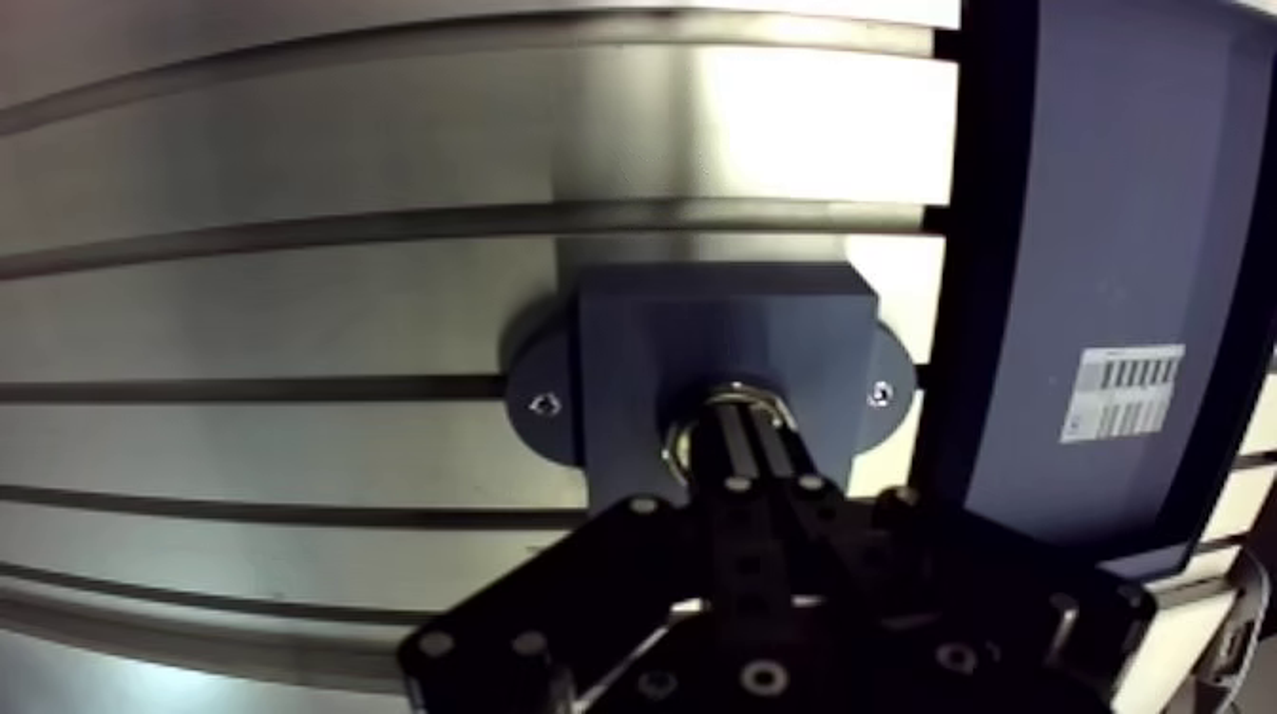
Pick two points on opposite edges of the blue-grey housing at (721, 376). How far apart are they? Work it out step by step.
Actual size: about 11.5 cm
Edges: (506, 398), (909, 358)
Size in the image = sqrt((909 - 506)^2 + (398 - 358)^2) = 405 px
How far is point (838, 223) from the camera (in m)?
0.193
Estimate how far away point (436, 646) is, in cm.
9.4
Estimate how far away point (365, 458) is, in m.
0.222
